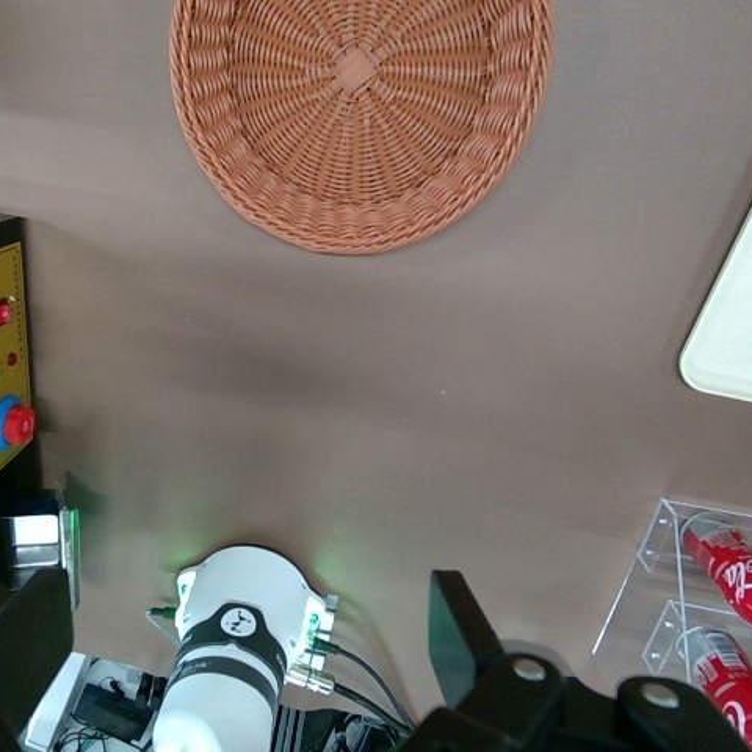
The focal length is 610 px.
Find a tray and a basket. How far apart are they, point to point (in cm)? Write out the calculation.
Tray: at (751, 329), depth ≈ 56.0 cm
Basket: at (362, 110), depth ≈ 51.8 cm
Gap across the image ≈ 40.9 cm
Depth gap = 56.0 − 51.8 = 4.2 cm
Distance = √(gap across the image² + depth gap²) = √(40.9² + 4.2²) = 41.1 cm
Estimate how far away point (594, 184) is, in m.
0.528
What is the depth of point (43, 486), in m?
0.752
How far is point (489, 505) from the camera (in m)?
0.678
